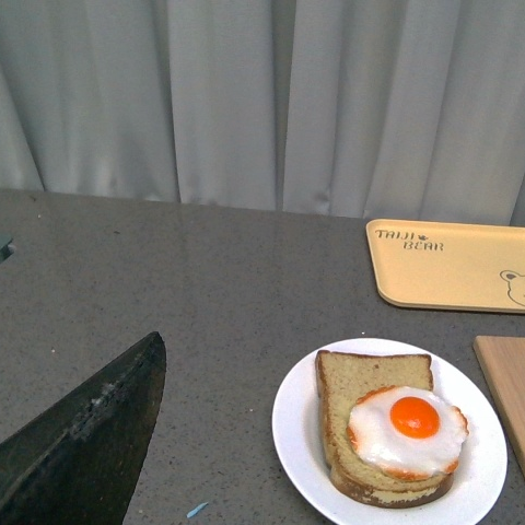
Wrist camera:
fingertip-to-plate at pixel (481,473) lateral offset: 13.1 cm right
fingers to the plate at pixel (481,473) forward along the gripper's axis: 13.8 cm
